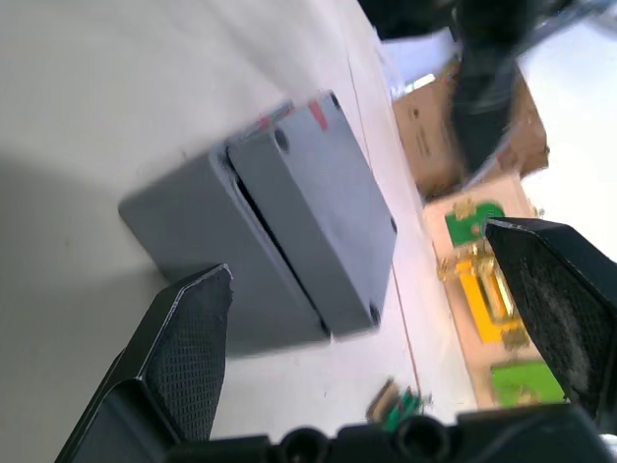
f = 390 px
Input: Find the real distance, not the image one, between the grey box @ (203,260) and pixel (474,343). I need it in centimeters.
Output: 41.2 cm
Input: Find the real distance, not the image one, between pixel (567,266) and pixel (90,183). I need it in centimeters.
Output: 11.1 cm
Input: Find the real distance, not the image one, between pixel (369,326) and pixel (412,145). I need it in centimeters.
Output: 47.8 cm
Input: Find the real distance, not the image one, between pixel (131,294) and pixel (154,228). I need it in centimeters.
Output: 1.9 cm
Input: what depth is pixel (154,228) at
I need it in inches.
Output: 4.2 in
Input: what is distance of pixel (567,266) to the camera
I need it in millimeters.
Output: 68 mm
